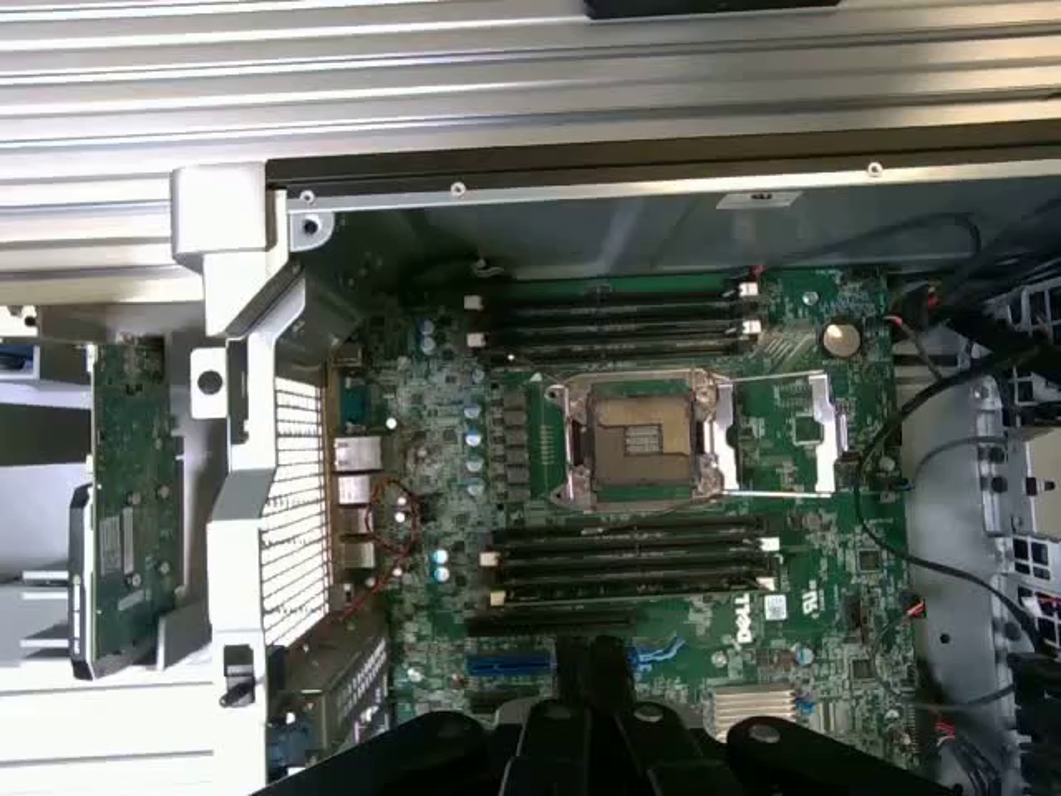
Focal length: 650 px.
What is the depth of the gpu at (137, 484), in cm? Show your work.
Actual size ≈ 15.9 cm
Opposite edges: (137, 340), (137, 655)
Size in pixels = 655 − 340 = 315 px
Depth = focal length × actual size ÷ size in pixels = 650 × 15.9 ÷ 315 = 32.8 cm
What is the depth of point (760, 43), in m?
0.393
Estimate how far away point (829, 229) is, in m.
0.291
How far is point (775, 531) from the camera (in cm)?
35.6
